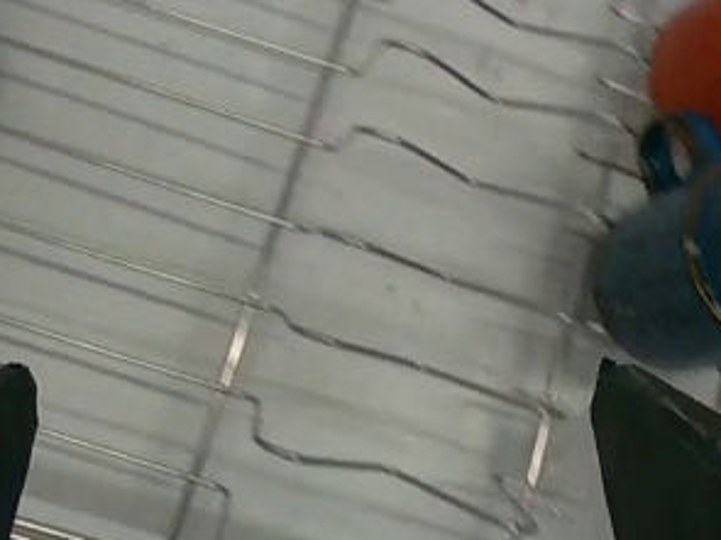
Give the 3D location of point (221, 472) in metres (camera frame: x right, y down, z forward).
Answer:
(-0.048, 0.070, 0.326)

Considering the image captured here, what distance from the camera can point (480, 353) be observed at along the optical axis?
35.0 centimetres

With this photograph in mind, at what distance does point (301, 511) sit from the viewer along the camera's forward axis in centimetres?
32.8

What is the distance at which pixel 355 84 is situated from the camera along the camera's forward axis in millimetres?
365

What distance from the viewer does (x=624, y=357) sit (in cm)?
35.8

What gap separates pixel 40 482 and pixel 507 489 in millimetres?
161

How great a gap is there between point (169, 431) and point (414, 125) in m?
0.14

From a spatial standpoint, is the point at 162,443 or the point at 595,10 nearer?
the point at 162,443

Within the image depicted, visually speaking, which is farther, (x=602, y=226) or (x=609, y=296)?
(x=602, y=226)

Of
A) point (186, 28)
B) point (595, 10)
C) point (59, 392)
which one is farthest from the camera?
point (595, 10)

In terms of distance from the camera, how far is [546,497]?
34.1cm

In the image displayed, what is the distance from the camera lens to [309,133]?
358mm

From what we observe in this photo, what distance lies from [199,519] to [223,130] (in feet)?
0.46

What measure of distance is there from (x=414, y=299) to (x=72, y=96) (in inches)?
5.69

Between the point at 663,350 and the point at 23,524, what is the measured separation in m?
0.22

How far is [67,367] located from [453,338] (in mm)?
137

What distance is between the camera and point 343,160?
358mm

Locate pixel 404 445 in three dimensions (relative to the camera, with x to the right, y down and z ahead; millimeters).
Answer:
(16, 63, 338)

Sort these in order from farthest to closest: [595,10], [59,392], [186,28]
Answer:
1. [595,10]
2. [186,28]
3. [59,392]

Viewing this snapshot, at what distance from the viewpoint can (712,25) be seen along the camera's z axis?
1.062ft

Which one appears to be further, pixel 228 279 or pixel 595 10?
pixel 595 10

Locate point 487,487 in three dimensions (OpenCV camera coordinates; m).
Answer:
(0.045, 0.078, 0.339)

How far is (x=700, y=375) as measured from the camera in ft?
1.18
